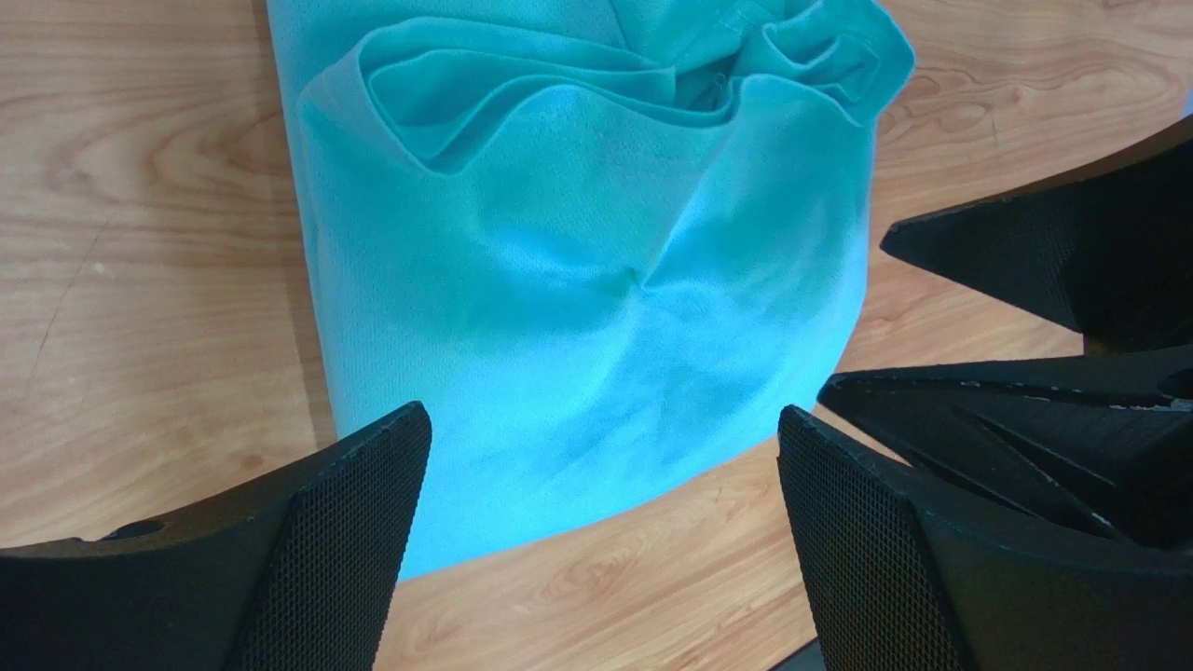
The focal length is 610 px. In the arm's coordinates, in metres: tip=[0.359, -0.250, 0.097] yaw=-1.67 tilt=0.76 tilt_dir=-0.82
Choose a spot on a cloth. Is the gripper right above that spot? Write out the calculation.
Cloth: at (582, 161)
Where the gripper would land: (502, 345)
Offset right in the image: about 0.026 m
Offset up in the image: about 0.058 m
Image right, in the arm's axes = (cos(yaw), sin(yaw)) = (cos(-1.67), sin(-1.67)) = (-0.099, -0.995)
Image up, in the arm's axes = (-sin(yaw), cos(yaw)) = (0.995, -0.099)
Move = offset right * image right + offset up * image up = 0.026 * (-0.099, -0.995) + 0.058 * (0.995, -0.099) = (0.055, -0.032) m
New position = tip + move = (0.359, -0.250) + (0.055, -0.032) = (0.414, -0.282) m
Distance to move = sqrt(0.055^2 + (-0.032)^2) = 0.064 m
Lined up (within 0.02 m)? 0.064 >= 0.02, so no
